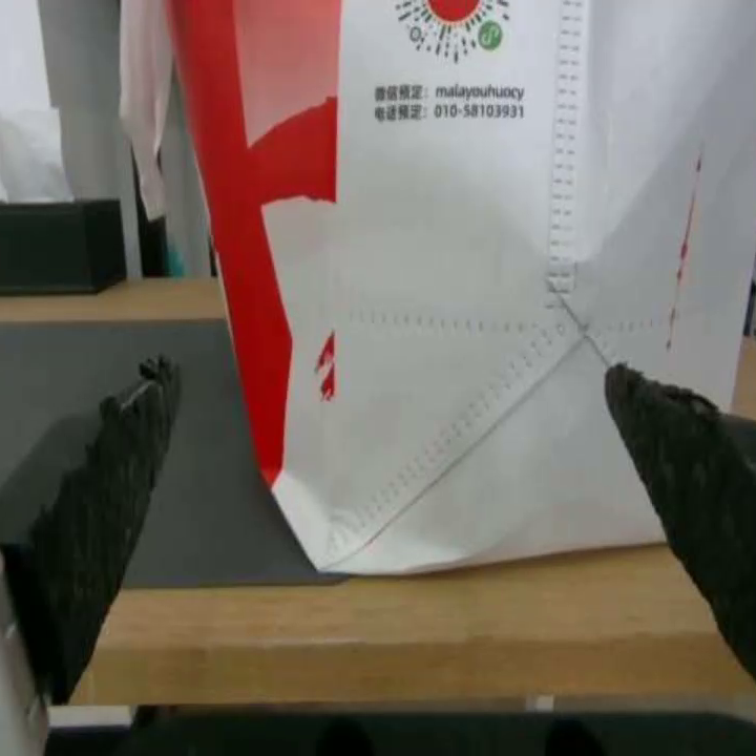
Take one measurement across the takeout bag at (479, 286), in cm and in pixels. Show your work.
True span: about 22.0 cm
Edges: (224, 286), (749, 286)
Span in the image = 749 - 224 = 525 px
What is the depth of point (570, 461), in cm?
20.9
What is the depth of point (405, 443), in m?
0.204
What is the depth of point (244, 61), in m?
0.193
